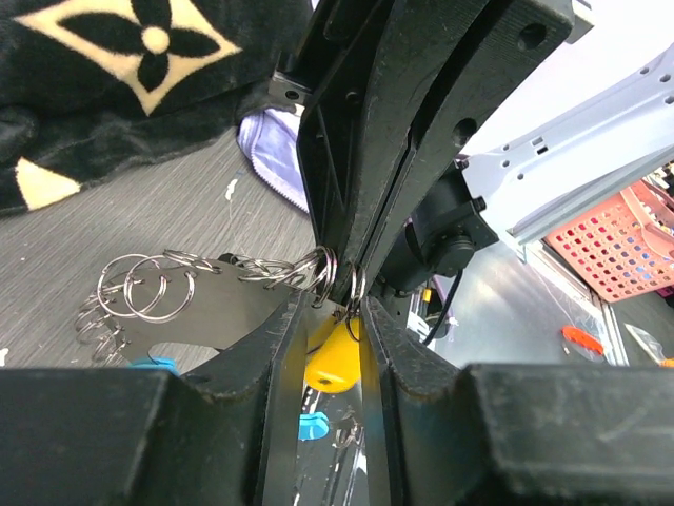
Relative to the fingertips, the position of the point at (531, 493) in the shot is lower.
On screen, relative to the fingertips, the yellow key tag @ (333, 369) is lower.
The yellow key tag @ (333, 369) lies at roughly 6.4 in from the camera.
